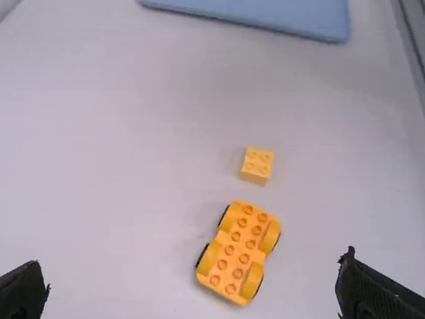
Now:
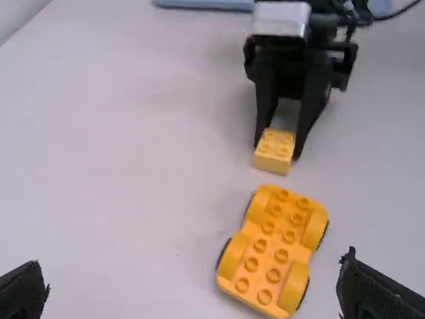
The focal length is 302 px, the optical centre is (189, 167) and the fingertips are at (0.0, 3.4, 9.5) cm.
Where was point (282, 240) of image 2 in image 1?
[246, 246]
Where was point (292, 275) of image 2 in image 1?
[252, 273]
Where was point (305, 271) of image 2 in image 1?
[261, 270]
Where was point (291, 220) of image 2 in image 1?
[253, 231]
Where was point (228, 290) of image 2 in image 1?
[204, 284]
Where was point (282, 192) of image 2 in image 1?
[247, 207]
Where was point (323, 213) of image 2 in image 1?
[277, 225]
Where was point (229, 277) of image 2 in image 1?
[205, 274]
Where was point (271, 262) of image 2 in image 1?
[237, 263]
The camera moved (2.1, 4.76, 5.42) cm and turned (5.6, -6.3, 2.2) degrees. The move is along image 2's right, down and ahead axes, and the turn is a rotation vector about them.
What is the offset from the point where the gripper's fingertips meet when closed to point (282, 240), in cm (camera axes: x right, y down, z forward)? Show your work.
In image 1: (246, 246)
Lens distortion: small
Corrected for the turn = (246, 246) rotated by (-5.6, 6.3, -2.2) degrees = (287, 278)
Shift in y = 278 − 240 = 38 px
Pixels from centre = 278 − 167 = 111 px
Depth = (focal length × move down − pixels from centre × move ahead) / shift = (302 × 4.76 − 111 × 5.42) / 38 = (1437.52 − 601.62) / 38 = 835.9 / 38 = 22.0 cm
Right of the camera = (x − centre x) × depth / focal length = (282 − 189) × 22.0 / 302 = 6.8 cm
Down from the camera = (y − centre y) × depth / focal length = (240 − 167) × 22.0 / 302 = 5.3 cm
From the fingertips = (right, down, depth) − fingertips = (6.8, 5.3, 22.0) − (0.0, 3.4, 9.5) = (6.8, 1.9, 12.5) cm
If I closed now, would that point be between the fingertips? no
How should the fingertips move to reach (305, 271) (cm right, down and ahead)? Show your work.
In image 1: (261, 270)
Lens distortion: small
Corrected for the turn = (261, 270) rotated by (-5.6, 6.3, -2.2) degrees = (306, 305)
Shift in y = 305 − 271 = 34 px
Pixels from centre = 305 − 167 = 138 px
Depth = (focal length × move down − pixels from centre × move ahead) / shift = (302 × 4.76 − 138 × 5.42) / 34 = (1437.52 − 747.96) / 34 = 689.56 / 34 = 20.3 cm
Right of the camera = (x − centre x) × depth / focal length = (305 − 189) × 20.3 / 302 = 7.8 cm
Down from the camera = (y − centre y) × depth / focal length = (271 − 167) × 20.3 / 302 = 7.0 cm
From the fingertips = (right, down, depth) − fingertips = (7.8, 7.0, 20.3) − (0.0, 3.4, 9.5) = (7.8, 3.6, 10.8) cm
If I closed now, would that point be between the fingertips? no
